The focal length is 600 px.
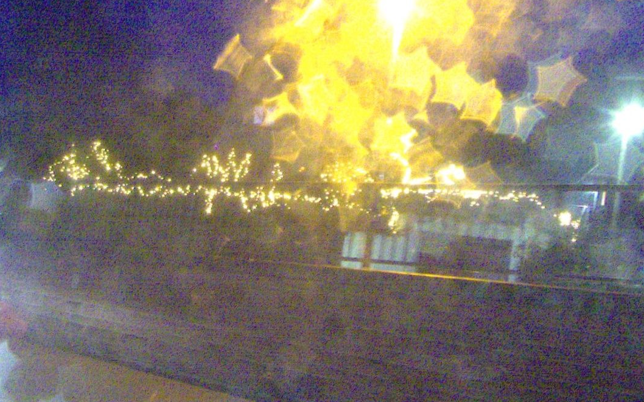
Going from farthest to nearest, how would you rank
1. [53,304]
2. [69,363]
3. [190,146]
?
[190,146] > [53,304] > [69,363]

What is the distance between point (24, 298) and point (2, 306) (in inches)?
26.4

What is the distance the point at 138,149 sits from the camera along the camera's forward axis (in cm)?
2067

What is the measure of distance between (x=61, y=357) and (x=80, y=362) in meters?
0.47

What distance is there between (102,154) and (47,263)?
37.1 ft

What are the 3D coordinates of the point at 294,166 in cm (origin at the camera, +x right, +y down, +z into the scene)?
(-121, -134, 2491)

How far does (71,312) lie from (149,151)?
12379 mm

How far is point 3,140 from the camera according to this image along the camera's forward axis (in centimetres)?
3812

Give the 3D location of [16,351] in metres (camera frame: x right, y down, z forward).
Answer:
(-4.93, 2.32, 8.93)

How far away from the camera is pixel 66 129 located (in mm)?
33556

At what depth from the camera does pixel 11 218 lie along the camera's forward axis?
10222 mm

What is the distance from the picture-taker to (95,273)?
8.61 meters

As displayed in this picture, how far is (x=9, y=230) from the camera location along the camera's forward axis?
33.1 feet

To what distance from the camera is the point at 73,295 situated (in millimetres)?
8689

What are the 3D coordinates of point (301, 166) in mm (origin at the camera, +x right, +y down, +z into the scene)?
(-906, -1302, 24883)

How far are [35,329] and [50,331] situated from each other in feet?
1.51

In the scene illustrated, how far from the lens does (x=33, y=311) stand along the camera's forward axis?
9.06 metres

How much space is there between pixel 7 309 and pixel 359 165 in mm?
16868

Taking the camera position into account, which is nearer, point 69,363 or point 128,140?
point 69,363

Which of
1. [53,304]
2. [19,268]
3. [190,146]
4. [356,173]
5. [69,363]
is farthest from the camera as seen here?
[190,146]

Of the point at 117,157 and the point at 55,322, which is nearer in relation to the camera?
the point at 55,322

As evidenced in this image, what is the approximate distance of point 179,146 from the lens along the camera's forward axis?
99.8ft
